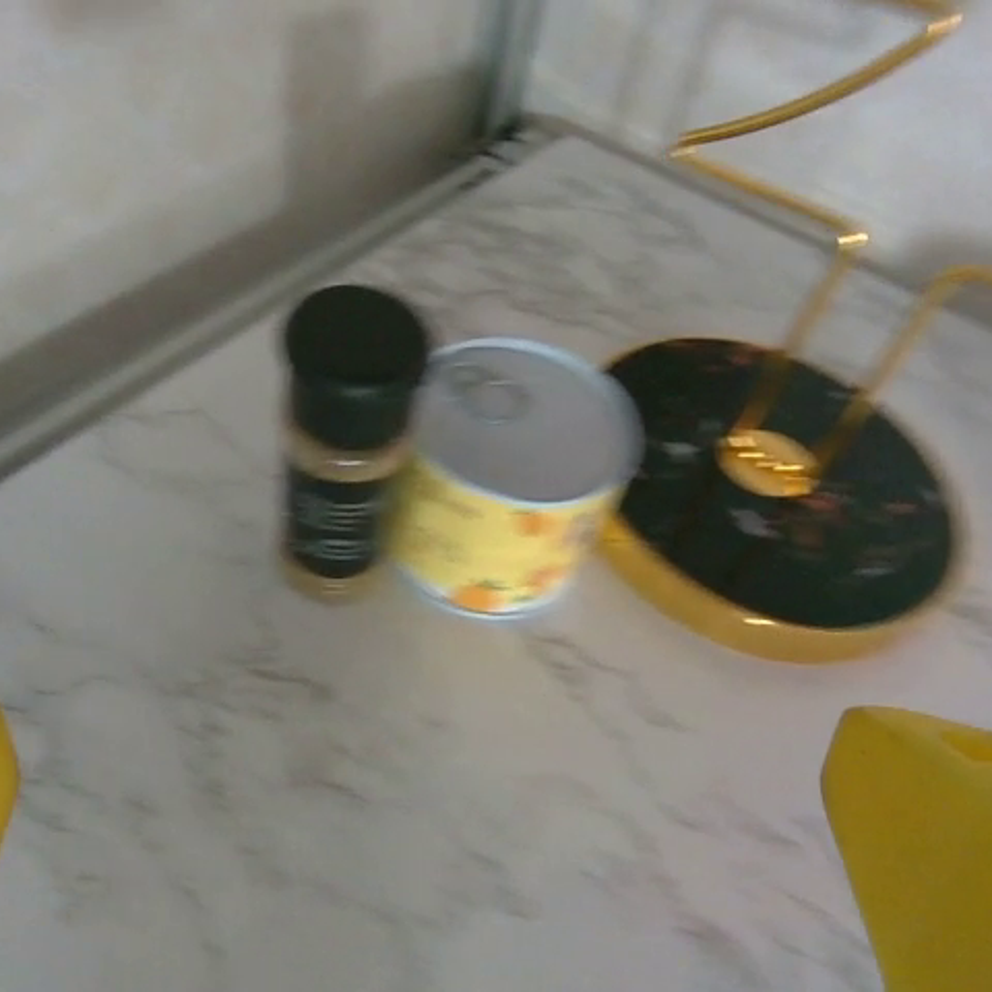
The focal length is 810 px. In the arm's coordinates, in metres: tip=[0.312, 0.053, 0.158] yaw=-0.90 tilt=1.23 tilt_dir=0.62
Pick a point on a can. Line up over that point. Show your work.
Can: at (517, 476)
Spot straight below the gripper: (331, 976)
Gap right in the picture ≈ 0.041 m
Gap up in the picture ≈ 0.123 m
Picture right, in the arm's axes = (cos(yaw), sin(yaw)) = (cos(-0.90), sin(-0.90)) = (0.622, -0.783)
Picture up, in the arm's axes = (-sin(yaw), cos(yaw)) = (0.783, 0.622)
Move = gap right × picture right + gap up × picture up = 0.041 × (0.622, -0.783) + 0.123 × (0.783, 0.622) = (0.122, 0.044) m
Goal = tip + move = (0.312, 0.053) + (0.122, 0.044) = (0.434, 0.097) m
Distance to move = √(0.122² + 0.044²) = 0.130 m
Already lined up (within 0.02 m)? 0.130 ≥ 0.02, so no
